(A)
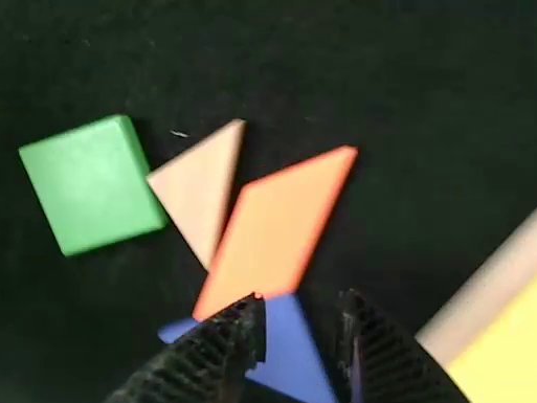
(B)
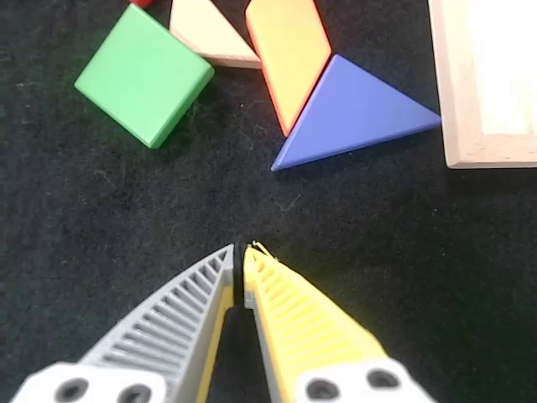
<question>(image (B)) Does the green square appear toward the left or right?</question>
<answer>left</answer>
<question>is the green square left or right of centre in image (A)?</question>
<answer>left</answer>
